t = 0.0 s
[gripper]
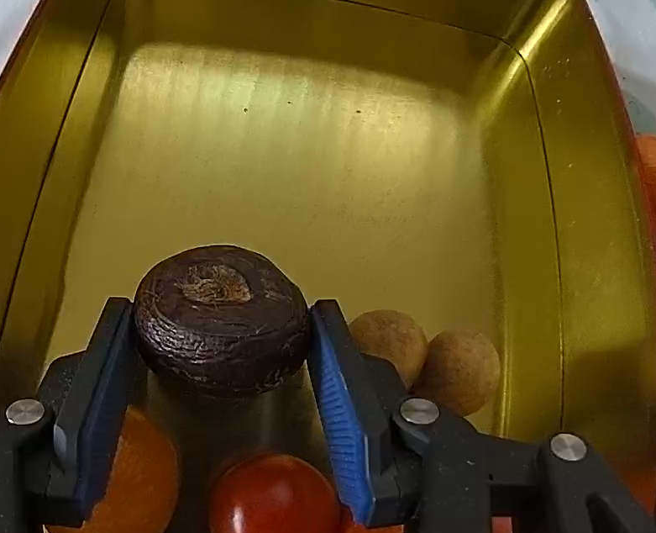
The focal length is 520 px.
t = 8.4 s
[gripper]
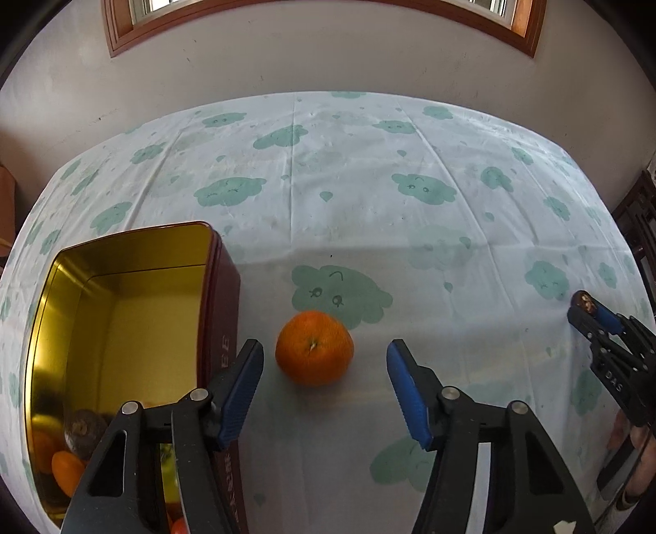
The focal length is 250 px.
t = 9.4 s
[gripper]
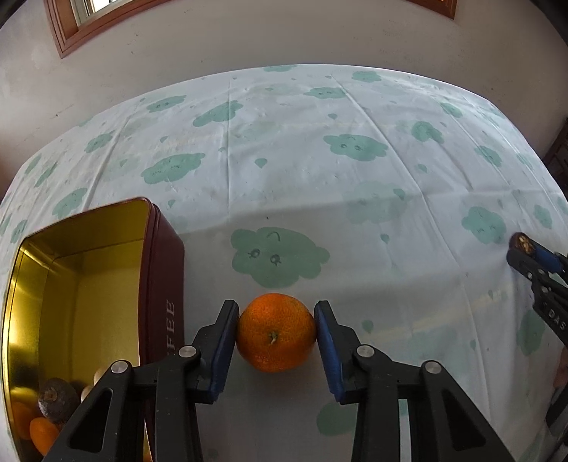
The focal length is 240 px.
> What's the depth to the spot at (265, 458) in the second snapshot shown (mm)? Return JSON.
{"result_mm": 114}
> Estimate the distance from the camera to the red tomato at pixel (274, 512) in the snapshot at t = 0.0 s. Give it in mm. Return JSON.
{"result_mm": 107}
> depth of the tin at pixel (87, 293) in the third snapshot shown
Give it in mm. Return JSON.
{"result_mm": 141}
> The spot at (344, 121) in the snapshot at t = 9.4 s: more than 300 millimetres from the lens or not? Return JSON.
{"result": false}
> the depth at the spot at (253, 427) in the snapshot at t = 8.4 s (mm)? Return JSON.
{"result_mm": 123}
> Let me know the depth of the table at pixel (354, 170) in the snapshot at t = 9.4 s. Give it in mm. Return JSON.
{"result_mm": 202}
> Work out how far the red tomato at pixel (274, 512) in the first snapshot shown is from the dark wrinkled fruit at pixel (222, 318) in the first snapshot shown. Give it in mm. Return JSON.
{"result_mm": 46}
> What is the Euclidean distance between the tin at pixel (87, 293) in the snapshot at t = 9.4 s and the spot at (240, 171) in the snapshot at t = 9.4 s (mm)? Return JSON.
{"result_mm": 174}
